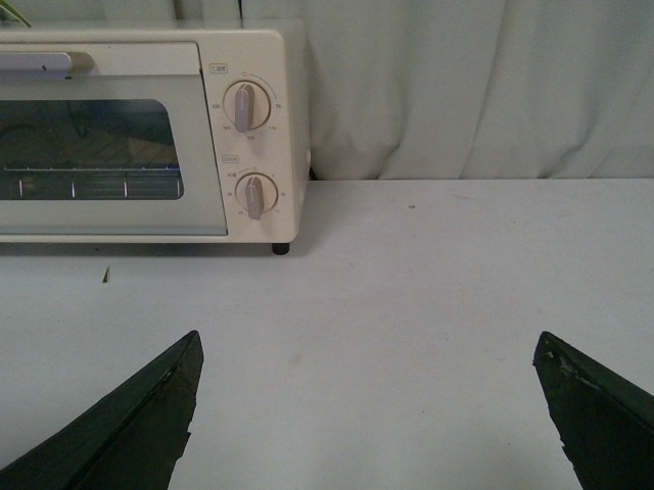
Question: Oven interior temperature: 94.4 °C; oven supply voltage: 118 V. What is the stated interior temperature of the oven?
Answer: 94.4 °C

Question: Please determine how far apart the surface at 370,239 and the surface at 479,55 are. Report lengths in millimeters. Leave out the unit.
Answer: 256

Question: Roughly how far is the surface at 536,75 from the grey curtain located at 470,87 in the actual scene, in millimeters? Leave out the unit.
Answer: 82

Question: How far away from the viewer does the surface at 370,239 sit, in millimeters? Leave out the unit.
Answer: 435

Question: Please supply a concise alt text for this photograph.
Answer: Cream toaster oven on a pale surface, viewed between gripper fingers

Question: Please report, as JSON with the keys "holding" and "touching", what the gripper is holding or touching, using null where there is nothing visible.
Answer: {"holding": null, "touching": null}

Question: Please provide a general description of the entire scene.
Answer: A cream-coloured toaster oven with two control dials stands at the left on a pale, mostly empty surface. A light, draped curtain hangs behind it, and two dark gripper fingers extend into view from the lower corners.

